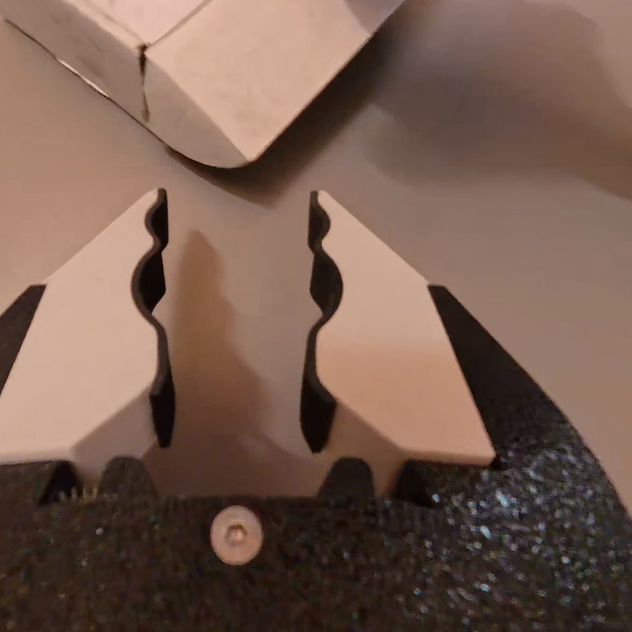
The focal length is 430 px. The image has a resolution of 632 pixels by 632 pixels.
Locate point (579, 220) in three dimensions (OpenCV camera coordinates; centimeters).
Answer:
(11.6, -4.7, 21.7)

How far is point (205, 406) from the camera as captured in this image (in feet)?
0.542

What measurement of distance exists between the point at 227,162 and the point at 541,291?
146 mm

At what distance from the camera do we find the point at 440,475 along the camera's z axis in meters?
0.069

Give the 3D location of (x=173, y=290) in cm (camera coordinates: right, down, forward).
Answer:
(-5.9, -1.1, 16.8)

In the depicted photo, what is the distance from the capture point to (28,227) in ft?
0.511

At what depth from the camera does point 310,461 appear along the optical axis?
172 mm

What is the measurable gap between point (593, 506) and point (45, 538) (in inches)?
2.72

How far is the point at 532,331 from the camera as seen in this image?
0.202 meters

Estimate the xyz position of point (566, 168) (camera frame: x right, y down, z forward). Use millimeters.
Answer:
(116, -74, 221)

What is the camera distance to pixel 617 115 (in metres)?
0.234

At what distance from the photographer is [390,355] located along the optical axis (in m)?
0.084

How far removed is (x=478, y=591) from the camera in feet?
0.182

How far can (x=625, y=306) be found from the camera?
8.44 inches
